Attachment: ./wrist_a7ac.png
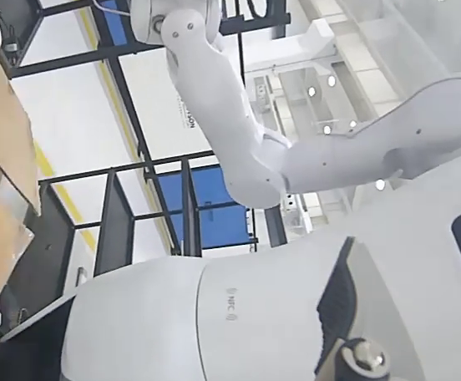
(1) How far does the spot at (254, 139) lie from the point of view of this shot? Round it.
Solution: 24 in.
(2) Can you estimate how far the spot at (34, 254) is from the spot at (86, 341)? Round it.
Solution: 51 in.
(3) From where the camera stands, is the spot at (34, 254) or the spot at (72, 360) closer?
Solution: The spot at (72, 360).
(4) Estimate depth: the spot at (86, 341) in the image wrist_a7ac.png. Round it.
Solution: 18 in.
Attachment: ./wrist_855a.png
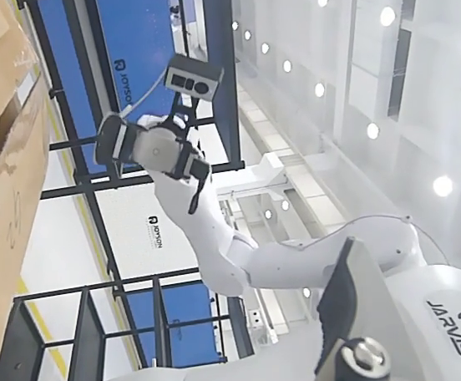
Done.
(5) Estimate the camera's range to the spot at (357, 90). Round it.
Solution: 239 in.
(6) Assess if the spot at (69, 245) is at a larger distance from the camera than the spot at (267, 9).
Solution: No.
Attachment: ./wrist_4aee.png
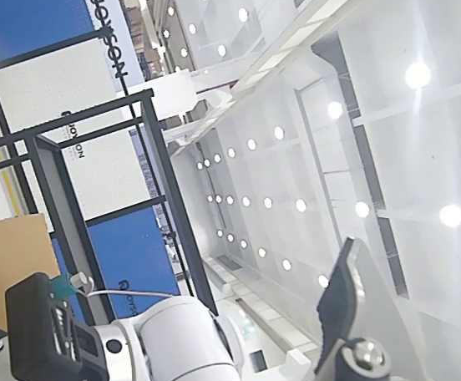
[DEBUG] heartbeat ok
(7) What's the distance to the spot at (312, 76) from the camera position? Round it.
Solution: 251 in.
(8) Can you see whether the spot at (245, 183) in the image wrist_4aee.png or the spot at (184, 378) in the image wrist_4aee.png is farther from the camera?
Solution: The spot at (245, 183) in the image wrist_4aee.png.
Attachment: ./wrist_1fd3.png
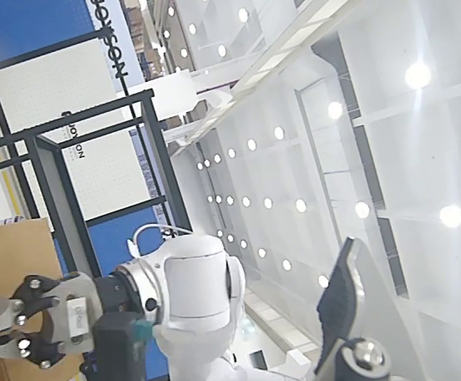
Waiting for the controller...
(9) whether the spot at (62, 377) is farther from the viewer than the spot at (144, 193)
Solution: No.
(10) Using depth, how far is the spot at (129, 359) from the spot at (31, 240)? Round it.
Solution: 11 in.
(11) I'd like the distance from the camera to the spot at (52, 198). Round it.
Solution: 41 in.
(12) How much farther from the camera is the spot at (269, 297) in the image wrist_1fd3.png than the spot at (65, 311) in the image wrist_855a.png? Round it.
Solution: 188 in.
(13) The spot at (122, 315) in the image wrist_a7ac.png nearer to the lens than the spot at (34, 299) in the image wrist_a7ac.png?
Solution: Yes.
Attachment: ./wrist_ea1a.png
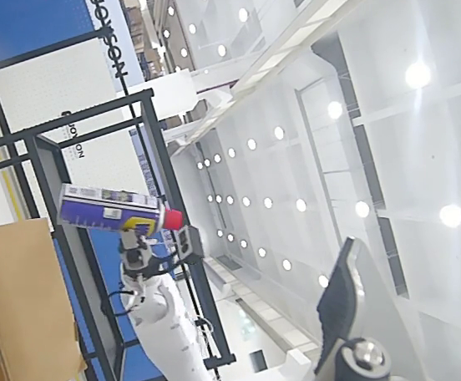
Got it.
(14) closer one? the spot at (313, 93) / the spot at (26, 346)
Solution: The spot at (26, 346).
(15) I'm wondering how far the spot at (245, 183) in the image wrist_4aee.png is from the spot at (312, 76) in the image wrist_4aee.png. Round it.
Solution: 81 in.
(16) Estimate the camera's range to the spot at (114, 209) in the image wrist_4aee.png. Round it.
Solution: 126 in.
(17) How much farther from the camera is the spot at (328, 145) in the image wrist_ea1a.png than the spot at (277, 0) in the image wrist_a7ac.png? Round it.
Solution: 216 in.
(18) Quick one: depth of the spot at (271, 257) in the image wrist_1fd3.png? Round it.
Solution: 283 in.
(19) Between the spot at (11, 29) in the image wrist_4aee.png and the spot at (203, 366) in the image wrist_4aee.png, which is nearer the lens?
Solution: The spot at (203, 366) in the image wrist_4aee.png.
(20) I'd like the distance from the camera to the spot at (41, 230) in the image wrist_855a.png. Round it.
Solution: 92 in.
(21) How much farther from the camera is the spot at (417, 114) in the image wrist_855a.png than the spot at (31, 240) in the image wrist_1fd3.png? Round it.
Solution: 205 in.
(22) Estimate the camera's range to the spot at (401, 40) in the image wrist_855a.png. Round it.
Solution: 225 in.
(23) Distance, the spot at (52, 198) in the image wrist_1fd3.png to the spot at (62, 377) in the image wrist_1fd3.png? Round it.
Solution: 26 in.
